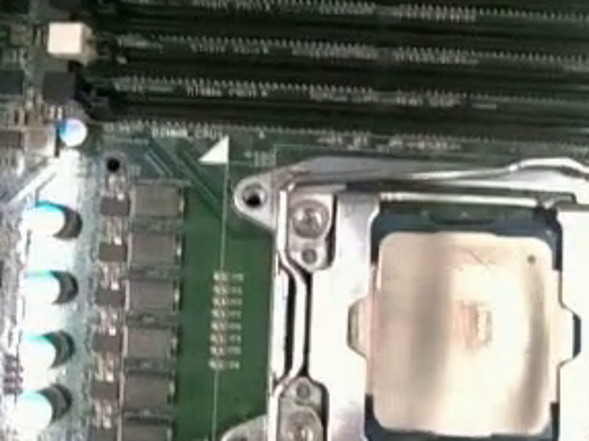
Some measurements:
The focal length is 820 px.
(1) Based on this photo, what's the distance between pixel x=176, y=363 and the cpu cover at x=326, y=338?
Solution: It comes to 1.3 in.
(2) Depth of the cpu cover at x=326, y=338 from the viewer?
Solution: Roughly 7.0 in from the viewpoint.
(3) How much is the distance from pixel x=355, y=316 to pixel x=120, y=176?
Solution: Roughly 2.4 in.
(4) depth of pixel x=460, y=137
Solution: 7.4 in, roughly.
